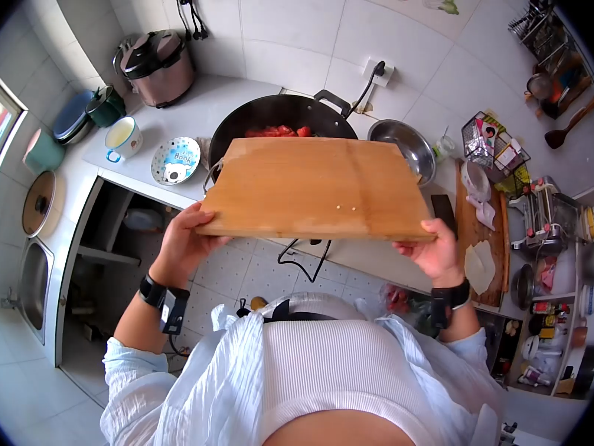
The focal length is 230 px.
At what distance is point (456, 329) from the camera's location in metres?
0.275

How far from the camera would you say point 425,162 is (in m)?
0.700

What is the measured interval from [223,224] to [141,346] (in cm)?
22.5

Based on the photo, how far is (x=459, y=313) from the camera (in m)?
0.276

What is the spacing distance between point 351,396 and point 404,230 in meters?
0.226

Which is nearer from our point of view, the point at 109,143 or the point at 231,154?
the point at 231,154

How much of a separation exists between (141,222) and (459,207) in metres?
1.605

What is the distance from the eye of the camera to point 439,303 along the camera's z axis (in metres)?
0.271

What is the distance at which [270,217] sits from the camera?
30.9 cm

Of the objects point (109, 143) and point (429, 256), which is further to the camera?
point (109, 143)

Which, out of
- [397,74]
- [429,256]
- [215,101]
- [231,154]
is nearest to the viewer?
[429,256]

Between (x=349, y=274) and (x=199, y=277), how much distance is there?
896 mm

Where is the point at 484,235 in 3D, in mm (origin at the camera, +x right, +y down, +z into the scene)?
(756, 45, 687)

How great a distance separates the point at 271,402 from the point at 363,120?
911mm

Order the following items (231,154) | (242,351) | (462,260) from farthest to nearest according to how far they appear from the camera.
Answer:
(462,260) → (231,154) → (242,351)

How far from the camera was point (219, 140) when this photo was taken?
1.529 feet

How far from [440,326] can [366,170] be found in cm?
29.0

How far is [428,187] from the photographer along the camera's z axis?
0.732 m

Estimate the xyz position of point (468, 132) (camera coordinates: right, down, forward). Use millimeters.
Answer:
(617, -327, 597)

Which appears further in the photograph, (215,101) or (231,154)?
(215,101)

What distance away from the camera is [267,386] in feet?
0.575

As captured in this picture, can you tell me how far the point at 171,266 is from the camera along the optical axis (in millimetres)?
274

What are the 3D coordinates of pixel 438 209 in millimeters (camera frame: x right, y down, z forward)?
(520, -54, 723)
